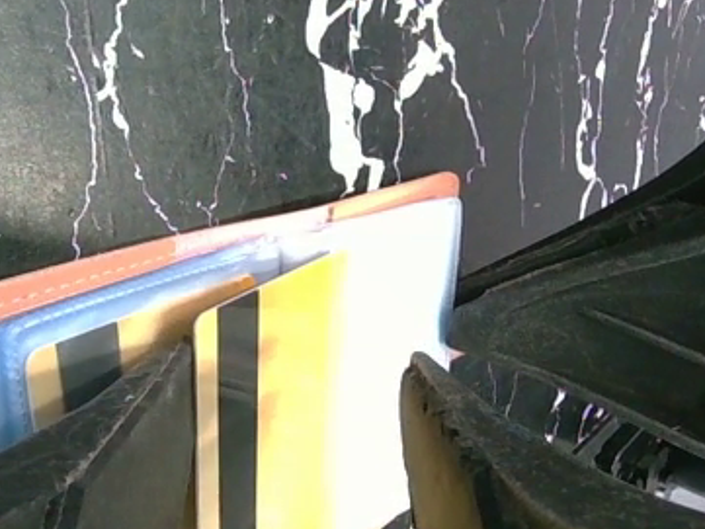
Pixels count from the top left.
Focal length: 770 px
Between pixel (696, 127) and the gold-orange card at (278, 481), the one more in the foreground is the gold-orange card at (278, 481).
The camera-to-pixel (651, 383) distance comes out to 207 mm.
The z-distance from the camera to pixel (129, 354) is 138 mm.
